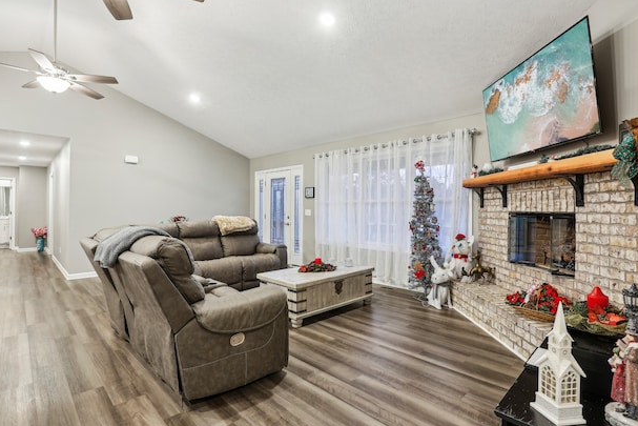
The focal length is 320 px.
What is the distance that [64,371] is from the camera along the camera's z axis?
2.19 m

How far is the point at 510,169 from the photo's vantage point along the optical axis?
3.02 m

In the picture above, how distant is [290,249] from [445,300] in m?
3.45

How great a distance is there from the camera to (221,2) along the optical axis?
3.23 meters

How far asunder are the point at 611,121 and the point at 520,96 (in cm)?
74

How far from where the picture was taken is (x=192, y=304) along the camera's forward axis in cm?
185

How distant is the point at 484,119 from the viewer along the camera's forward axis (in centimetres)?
392

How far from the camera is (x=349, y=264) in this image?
157 inches

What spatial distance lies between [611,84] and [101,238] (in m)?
4.16

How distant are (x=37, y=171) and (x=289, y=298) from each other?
956 centimetres

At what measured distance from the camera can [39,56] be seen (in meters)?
2.90

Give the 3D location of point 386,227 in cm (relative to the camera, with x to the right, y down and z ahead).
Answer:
(100, 22, 481)

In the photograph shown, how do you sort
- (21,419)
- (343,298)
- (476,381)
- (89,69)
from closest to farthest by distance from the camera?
(21,419) → (476,381) → (343,298) → (89,69)

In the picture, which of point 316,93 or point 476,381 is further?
point 316,93

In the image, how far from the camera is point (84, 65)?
203 inches

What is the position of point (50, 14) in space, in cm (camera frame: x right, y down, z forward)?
(-336, -249, 397)

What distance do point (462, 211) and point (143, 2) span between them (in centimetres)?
440

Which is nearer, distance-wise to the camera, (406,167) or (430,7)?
(430,7)

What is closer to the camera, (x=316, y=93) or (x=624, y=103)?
(x=624, y=103)

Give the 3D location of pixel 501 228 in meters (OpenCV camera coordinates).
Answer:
(1.94, 0.17, 3.43)

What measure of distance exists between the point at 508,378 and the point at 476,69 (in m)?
2.88

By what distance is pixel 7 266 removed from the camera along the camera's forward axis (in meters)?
6.10

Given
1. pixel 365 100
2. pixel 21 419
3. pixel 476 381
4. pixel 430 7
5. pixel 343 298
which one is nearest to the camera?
pixel 21 419
